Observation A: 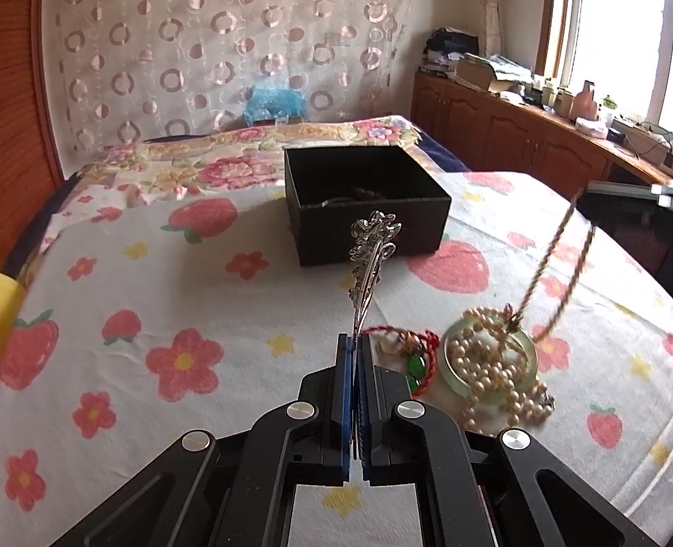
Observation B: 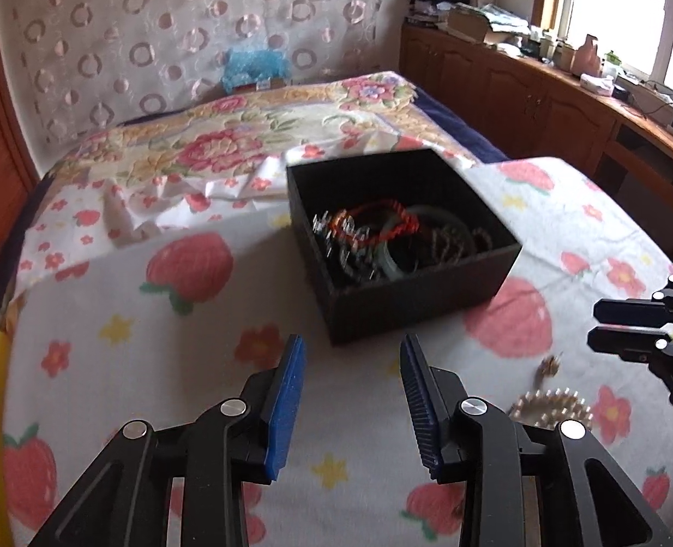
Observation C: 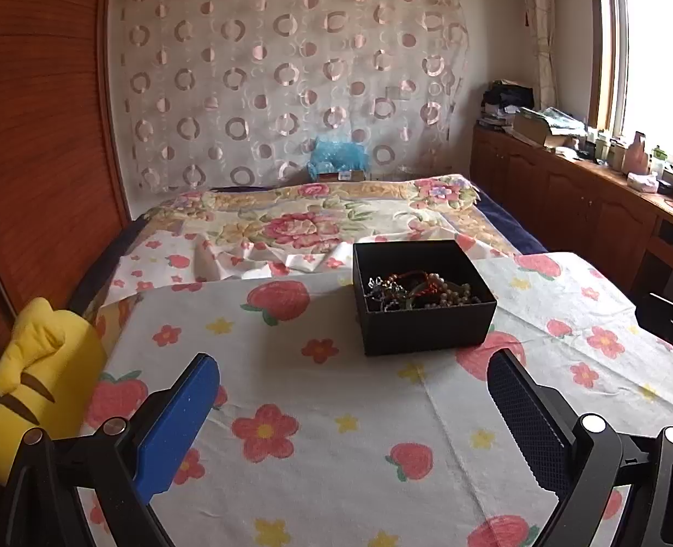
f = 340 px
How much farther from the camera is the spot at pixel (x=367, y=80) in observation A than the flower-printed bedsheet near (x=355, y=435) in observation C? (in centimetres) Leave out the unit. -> 168.3
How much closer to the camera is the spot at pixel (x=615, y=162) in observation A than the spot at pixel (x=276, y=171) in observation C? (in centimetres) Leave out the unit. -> 119.3
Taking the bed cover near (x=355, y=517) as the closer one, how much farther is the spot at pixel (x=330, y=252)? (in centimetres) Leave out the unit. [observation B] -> 9.5
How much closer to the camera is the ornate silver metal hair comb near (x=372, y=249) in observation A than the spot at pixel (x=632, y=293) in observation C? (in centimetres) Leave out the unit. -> 89.3
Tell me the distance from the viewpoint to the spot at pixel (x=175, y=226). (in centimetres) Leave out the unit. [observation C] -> 112.2
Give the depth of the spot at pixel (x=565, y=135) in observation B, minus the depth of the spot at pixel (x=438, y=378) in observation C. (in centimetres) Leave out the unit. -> 77.3
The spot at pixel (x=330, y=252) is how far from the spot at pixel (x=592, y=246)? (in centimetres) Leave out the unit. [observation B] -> 26.7
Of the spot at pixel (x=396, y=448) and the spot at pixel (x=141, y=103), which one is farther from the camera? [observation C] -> spot at pixel (x=141, y=103)
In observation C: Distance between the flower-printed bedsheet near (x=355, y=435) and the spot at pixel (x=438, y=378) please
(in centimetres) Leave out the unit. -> 9.6
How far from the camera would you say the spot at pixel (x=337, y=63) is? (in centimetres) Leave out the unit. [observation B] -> 177.8
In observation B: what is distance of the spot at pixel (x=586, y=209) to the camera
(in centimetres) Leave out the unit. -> 31.1
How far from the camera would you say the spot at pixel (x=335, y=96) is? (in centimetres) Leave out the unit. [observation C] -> 189.6
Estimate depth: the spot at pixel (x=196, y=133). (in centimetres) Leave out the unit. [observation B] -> 101.4
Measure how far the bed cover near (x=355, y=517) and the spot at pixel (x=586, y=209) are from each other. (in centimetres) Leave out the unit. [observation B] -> 39.0
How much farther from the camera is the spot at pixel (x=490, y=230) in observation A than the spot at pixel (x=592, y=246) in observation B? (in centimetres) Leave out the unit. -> 6.5
